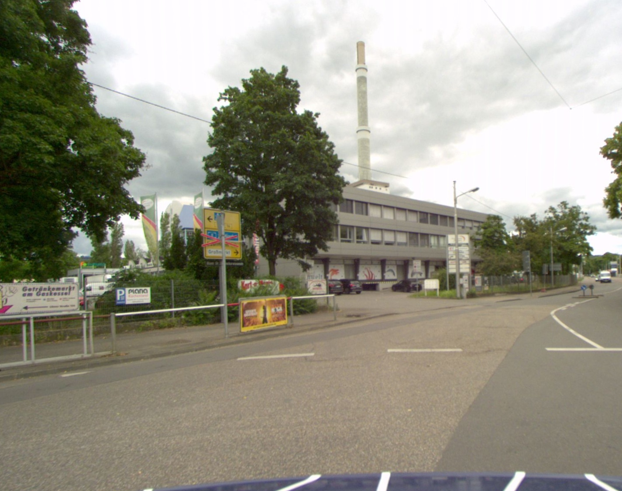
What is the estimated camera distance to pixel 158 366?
900 centimetres

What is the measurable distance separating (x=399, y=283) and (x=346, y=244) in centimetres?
1156

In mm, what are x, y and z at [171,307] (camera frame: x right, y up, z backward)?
(-4496, -2140, -14484)

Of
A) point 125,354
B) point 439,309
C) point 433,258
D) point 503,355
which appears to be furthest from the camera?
point 433,258

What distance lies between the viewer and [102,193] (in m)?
13.0

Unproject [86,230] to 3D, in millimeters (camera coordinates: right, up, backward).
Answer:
(-8222, 506, -17194)

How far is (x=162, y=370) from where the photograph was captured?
8472mm

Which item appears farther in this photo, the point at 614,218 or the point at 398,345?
the point at 614,218

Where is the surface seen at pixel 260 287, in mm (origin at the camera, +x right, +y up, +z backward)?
(-1787, -1695, -16302)

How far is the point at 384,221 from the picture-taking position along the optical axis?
50.4 meters

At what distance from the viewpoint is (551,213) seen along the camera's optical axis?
6687 centimetres

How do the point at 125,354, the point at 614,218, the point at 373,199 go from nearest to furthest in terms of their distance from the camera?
1. the point at 125,354
2. the point at 614,218
3. the point at 373,199

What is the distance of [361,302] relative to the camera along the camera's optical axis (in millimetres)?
29414

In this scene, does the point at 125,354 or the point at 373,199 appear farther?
the point at 373,199

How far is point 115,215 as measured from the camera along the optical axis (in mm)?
15271

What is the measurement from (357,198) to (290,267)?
11.8 metres

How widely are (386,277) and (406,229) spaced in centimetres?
729

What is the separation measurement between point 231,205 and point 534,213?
42816 millimetres

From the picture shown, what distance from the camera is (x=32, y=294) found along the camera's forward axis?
39.9ft

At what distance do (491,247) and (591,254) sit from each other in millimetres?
30426

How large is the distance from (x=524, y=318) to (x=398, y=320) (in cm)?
526

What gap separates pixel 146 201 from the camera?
2988 centimetres

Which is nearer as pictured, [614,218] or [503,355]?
[503,355]
